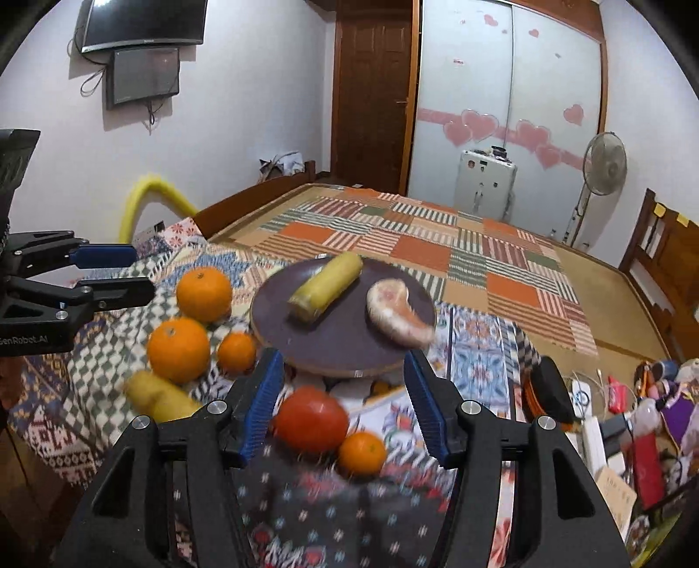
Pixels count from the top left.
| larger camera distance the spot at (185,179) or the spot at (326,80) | The spot at (326,80). |
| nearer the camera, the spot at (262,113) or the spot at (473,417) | The spot at (473,417). |
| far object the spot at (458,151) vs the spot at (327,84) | The spot at (327,84). |
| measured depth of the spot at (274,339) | 0.8 ft. |
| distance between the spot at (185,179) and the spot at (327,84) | 6.4 ft. |
